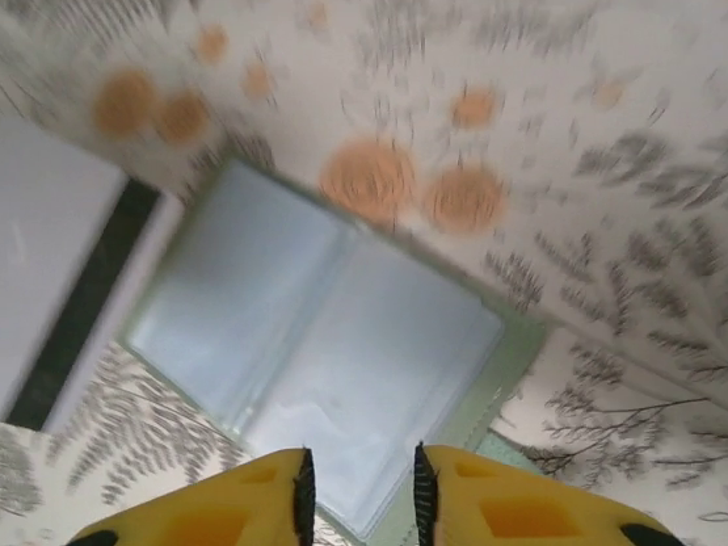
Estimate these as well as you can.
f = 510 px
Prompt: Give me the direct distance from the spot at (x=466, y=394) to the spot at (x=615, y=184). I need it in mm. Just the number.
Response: 93

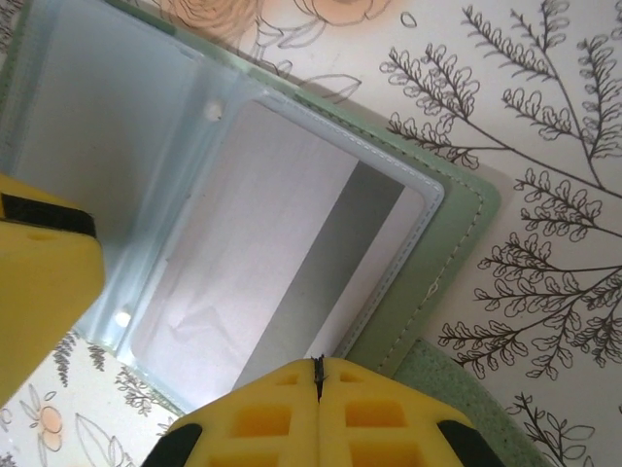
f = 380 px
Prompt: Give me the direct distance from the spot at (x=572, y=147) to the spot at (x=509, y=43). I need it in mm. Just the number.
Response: 28

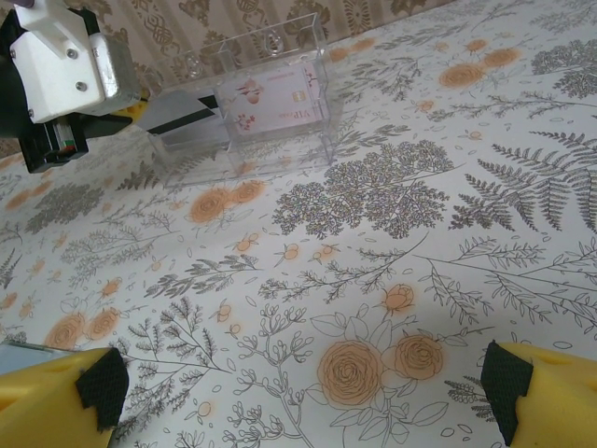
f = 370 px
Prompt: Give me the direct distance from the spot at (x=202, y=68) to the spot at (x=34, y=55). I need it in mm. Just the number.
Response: 374

